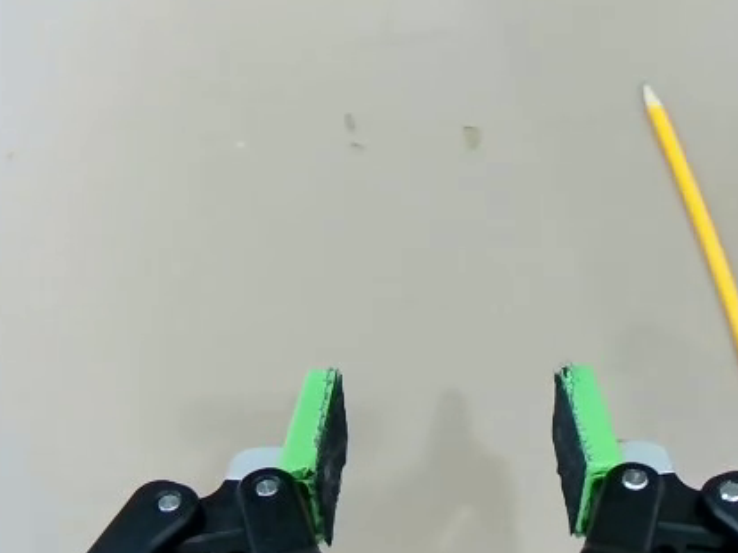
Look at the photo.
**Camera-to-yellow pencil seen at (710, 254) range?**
272 mm

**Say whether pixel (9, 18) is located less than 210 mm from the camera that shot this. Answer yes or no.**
No

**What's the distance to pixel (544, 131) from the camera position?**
297 mm

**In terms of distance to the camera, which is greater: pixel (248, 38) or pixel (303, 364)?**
Pixel (248, 38)

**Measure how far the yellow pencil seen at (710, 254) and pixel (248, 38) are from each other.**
256 mm

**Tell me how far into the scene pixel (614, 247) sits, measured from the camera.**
280 mm

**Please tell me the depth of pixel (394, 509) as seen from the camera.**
261 mm

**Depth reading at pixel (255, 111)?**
311 mm

